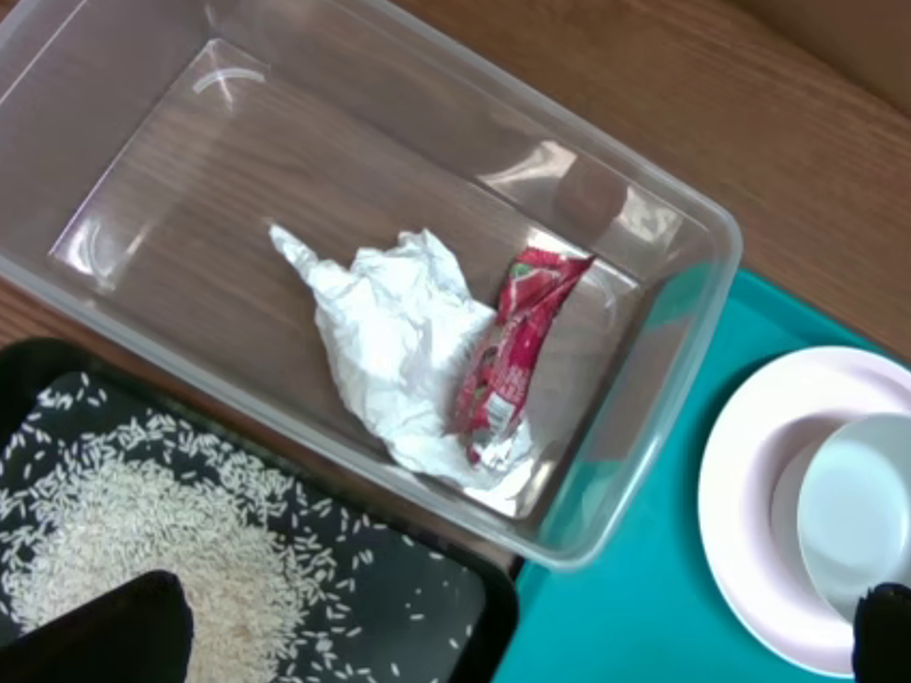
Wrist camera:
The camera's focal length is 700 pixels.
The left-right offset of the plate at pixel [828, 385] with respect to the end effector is 18.1 cm to the right.
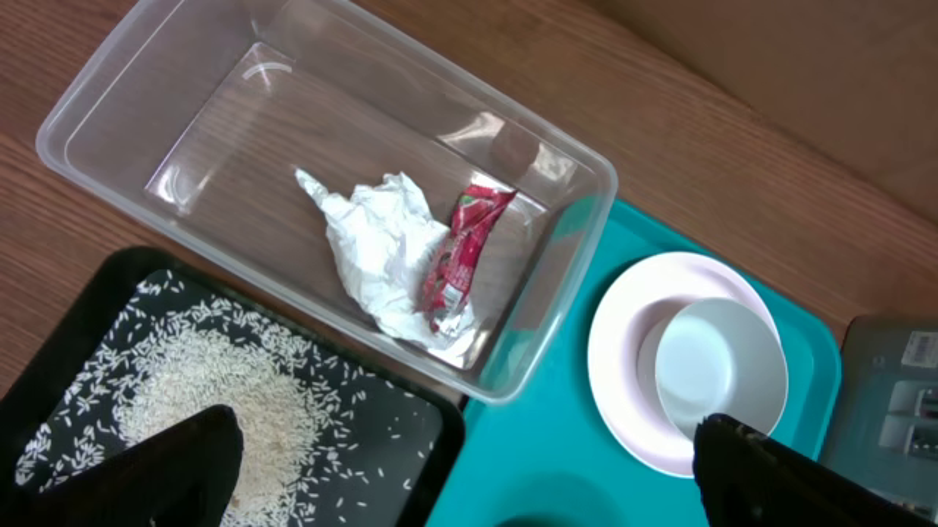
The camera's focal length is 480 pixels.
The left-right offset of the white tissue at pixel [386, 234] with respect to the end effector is 6.1 cm to the left.
